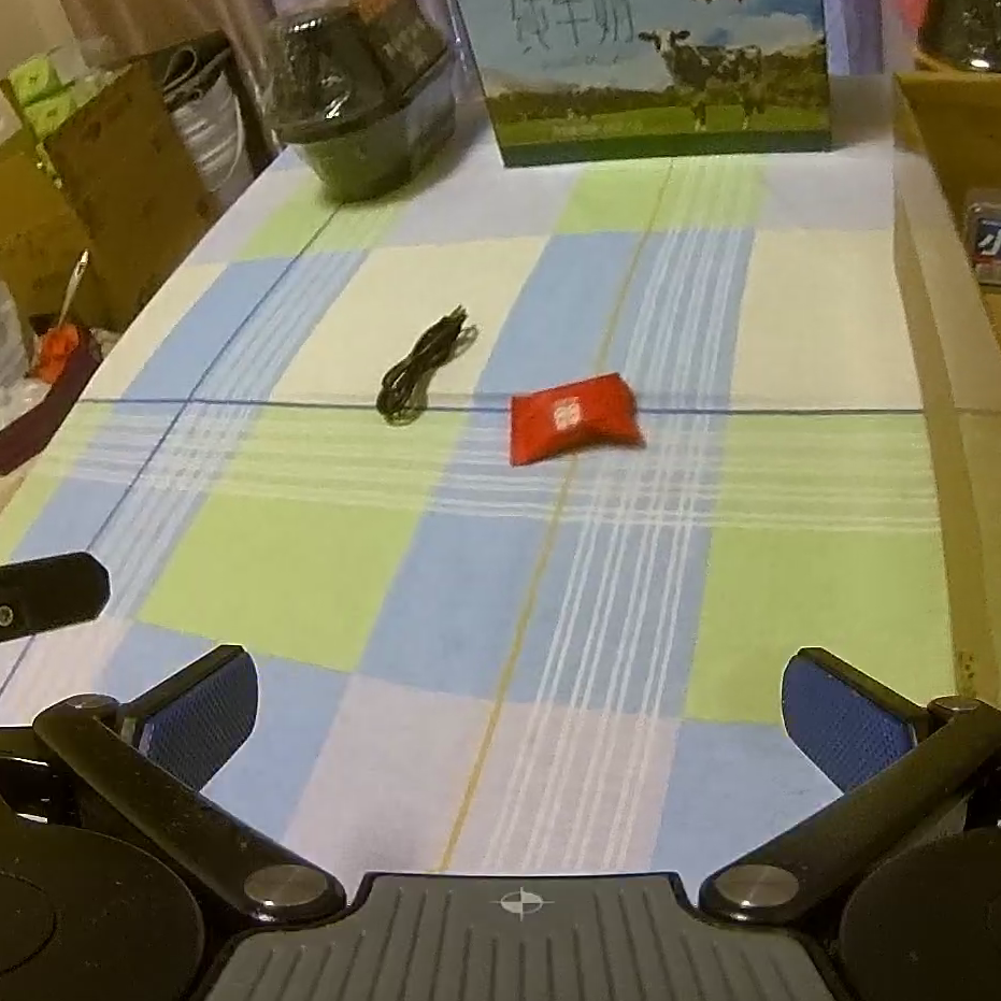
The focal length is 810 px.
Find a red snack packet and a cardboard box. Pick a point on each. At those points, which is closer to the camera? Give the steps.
Red snack packet: at (578, 413), depth ≈ 39.8 cm
Cardboard box: at (632, 25), depth ≈ 50.9 cm
Depths: 39.8 < 50.9
Closer: red snack packet
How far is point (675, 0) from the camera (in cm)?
48.6
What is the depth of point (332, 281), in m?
0.574
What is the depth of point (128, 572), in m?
0.418
